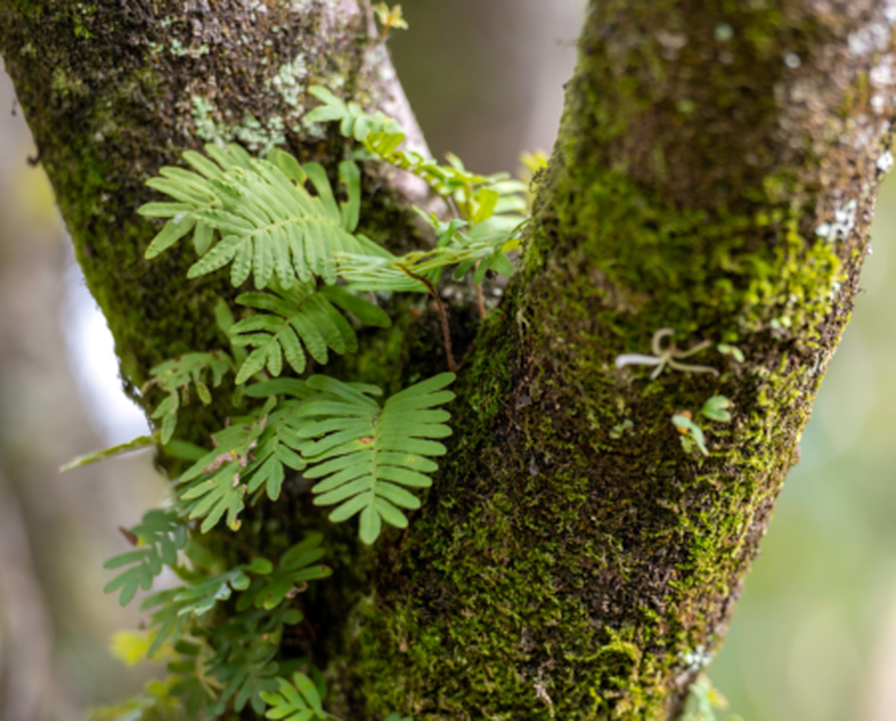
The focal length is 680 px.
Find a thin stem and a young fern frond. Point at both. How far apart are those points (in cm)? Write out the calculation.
Thin stem: pixel (441, 315), depth ≈ 22.7 cm
Young fern frond: pixel (425, 168), depth ≈ 23.8 cm
Difference across the image ≈ 5.3 cm
Depth difference = 23.8 - 22.7 = 1.1 cm
Total distance = sqrt(difference across the image^2 + depth difference^2) = sqrt(5.3^2 + 1.1^2) = 5.4 cm
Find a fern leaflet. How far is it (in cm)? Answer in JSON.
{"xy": [263, 218], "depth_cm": 20.1}
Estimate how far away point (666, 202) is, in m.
0.151
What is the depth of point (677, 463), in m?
0.181
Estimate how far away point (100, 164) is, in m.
0.232
